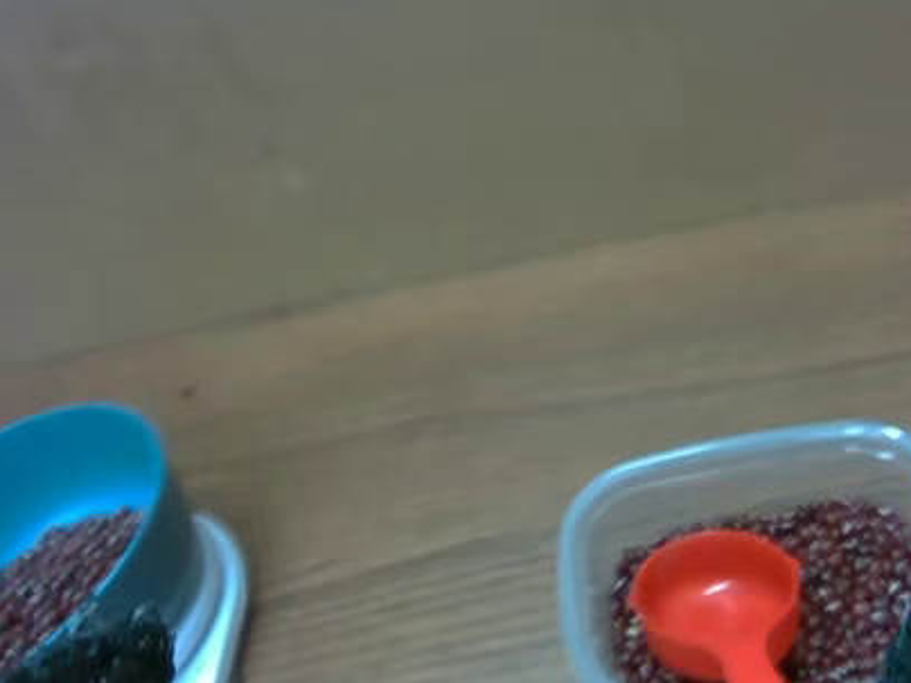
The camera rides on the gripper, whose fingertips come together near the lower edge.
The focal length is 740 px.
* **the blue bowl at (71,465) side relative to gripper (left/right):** left
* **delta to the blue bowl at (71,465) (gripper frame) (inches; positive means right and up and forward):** -10.2, -5.5, 10.9
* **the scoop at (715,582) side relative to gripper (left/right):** right
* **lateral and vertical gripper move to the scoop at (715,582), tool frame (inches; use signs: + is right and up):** 3.0, -5.4
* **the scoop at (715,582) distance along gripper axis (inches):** 7.0
